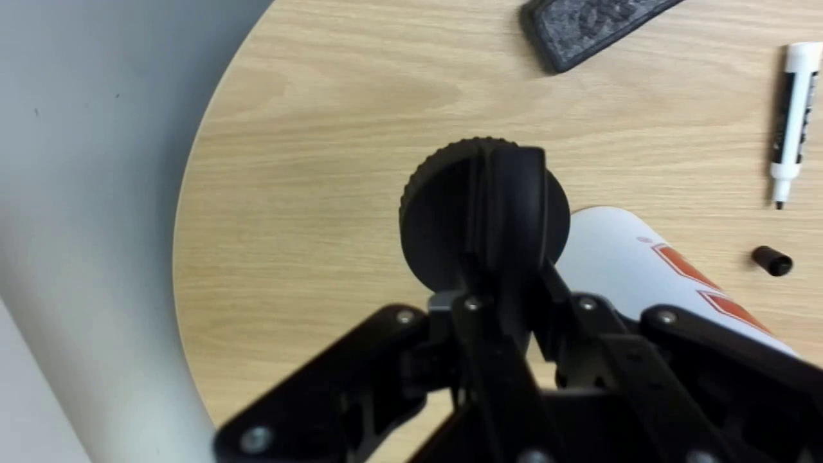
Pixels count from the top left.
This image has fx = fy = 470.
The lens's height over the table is 354 mm.
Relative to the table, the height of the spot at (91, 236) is 22 mm.
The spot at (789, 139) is 19 mm above the table.
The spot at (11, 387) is 80 mm above the table.
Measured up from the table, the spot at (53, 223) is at 43 mm.
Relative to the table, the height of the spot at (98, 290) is 28 mm.
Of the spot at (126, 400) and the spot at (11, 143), the spot at (11, 143) is higher.
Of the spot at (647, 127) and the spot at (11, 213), the spot at (11, 213) is higher.
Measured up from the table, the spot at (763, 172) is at 0 mm.
